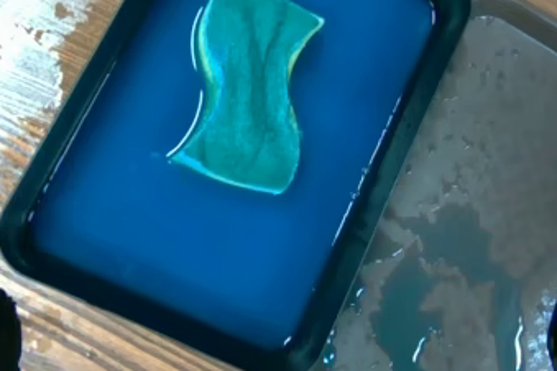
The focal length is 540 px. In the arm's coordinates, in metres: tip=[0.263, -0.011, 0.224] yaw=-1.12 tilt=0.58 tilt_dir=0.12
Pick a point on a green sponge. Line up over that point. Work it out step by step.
Green sponge: pixel (253, 32)
Where the gripper would land: (200, 219)
Gap right in the image ≈ 0.026 m
Gap up in the image ≈ 0.109 m
Image right, in the arm's axes = (cos(yaw), sin(yaw)) = (cos(-1.12), sin(-1.12)) = (0.436, -0.900)
Image up, in the arm's axes = (-sin(yaw), cos(yaw)) = (0.900, 0.436)
Move = gap right × image right + gap up × image up = 0.026 × (0.436, -0.900) + 0.109 × (0.900, 0.436) = (0.109, 0.024) m
Goal = tip + move = (0.263, -0.011) + (0.109, 0.024) = (0.372, 0.013) m
Distance to move = √(0.109² + 0.024²) = 0.112 m
Lined up before moving (within 0.02 m)? 0.112 ≥ 0.02, so no
